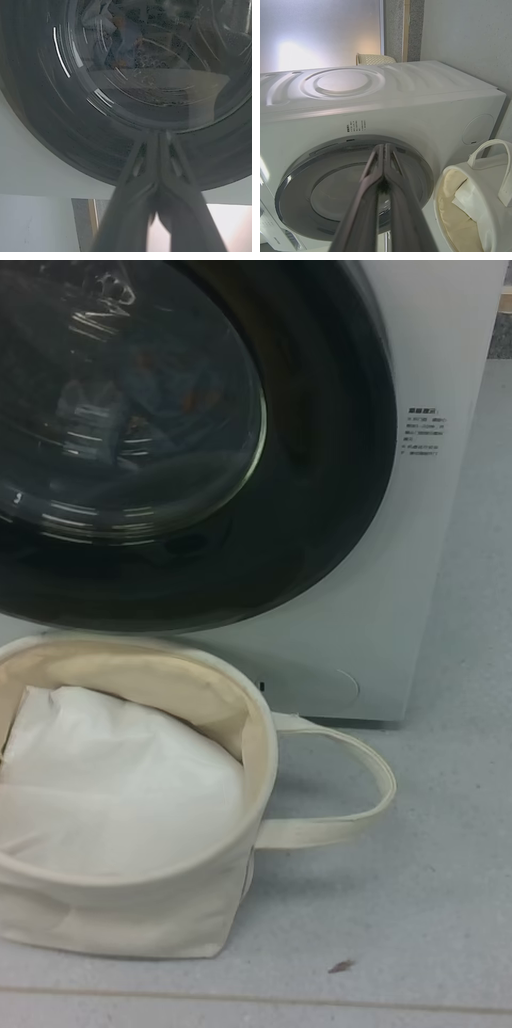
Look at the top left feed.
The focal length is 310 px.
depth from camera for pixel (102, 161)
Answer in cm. 47.0cm.
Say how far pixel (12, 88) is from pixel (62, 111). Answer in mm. 76mm.
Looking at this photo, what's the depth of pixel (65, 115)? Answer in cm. 47.2cm.
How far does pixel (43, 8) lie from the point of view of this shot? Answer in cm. 41.6cm.
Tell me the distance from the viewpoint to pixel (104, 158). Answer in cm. 47.3cm.
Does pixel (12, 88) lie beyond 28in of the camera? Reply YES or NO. NO.
